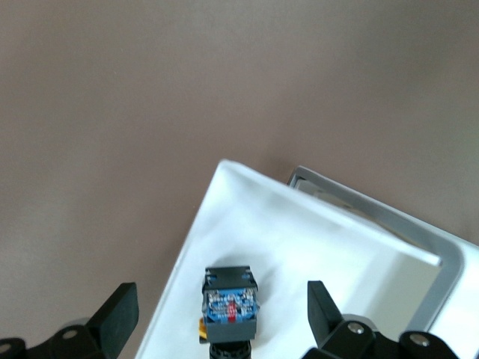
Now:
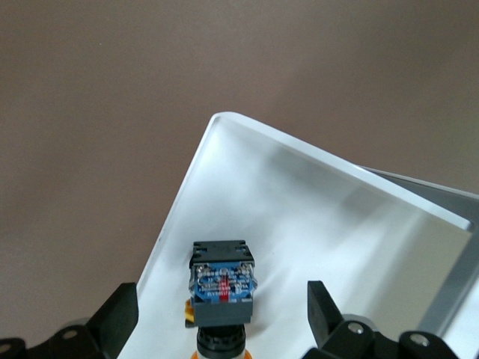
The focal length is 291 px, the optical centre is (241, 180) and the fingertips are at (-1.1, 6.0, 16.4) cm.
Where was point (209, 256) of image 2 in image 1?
[219, 284]
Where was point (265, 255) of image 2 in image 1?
[267, 277]
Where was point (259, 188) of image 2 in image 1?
[259, 222]
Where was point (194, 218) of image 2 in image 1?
[204, 247]
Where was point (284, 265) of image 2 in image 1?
[282, 285]
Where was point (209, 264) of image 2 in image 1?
[219, 290]
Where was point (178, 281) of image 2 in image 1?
[192, 301]
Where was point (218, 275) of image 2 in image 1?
[226, 300]
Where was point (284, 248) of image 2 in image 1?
[284, 271]
